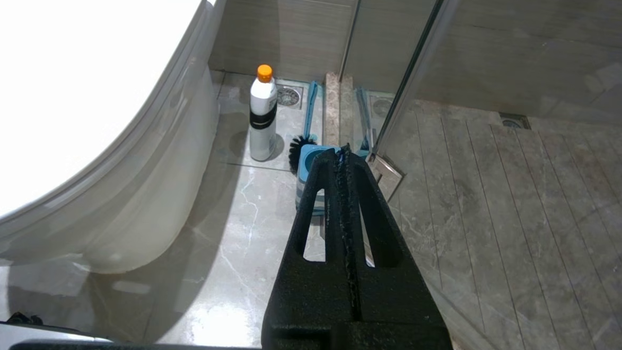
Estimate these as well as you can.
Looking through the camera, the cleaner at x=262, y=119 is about 79.8 centimetres away.
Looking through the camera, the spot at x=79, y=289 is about 67.7 centimetres away.
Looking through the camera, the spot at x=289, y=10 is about 91.0 centimetres away.
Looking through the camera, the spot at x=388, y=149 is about 53.4 centimetres away.
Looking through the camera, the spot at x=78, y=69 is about 46.2 centimetres away.
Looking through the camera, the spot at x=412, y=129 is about 49.2 centimetres away.
